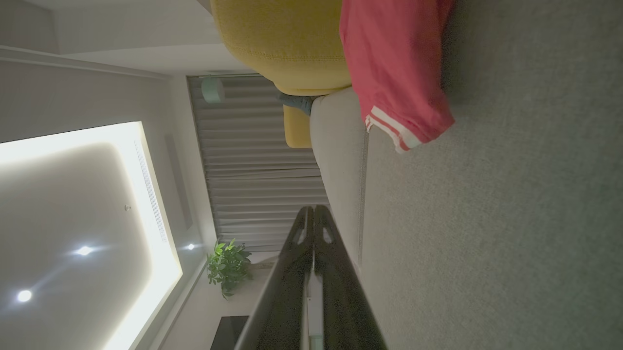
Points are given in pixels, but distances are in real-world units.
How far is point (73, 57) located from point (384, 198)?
263.1 centimetres

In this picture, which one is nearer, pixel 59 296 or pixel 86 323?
pixel 59 296

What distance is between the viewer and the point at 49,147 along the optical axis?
6.129ft

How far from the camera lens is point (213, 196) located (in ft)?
13.719

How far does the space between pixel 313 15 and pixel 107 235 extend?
3.044 m

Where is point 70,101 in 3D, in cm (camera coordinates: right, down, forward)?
(-203.5, -78.7, 193.0)

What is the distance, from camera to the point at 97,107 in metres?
2.215

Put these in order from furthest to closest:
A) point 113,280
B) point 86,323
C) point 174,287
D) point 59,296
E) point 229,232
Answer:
point 229,232, point 174,287, point 113,280, point 86,323, point 59,296

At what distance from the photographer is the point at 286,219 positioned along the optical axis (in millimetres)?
4329

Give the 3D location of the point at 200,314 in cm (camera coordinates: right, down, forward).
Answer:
(-153.0, 164.7, 325.1)

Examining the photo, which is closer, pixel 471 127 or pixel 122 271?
pixel 471 127

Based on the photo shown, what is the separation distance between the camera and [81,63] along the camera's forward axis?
1922 millimetres

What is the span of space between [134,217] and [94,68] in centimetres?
164.4

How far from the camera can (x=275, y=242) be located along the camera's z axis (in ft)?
14.765

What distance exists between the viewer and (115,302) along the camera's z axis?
2.528m

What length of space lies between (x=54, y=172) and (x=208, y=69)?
1.878 m

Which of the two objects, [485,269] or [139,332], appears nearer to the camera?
[485,269]

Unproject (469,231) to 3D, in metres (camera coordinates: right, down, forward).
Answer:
(0.107, 0.025, 0.162)

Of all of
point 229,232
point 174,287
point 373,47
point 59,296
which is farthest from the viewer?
point 229,232

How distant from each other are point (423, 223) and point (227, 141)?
4.036 m

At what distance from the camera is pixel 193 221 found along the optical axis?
4249mm

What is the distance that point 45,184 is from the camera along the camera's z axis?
5.998ft

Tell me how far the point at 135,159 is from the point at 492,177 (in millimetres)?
3601
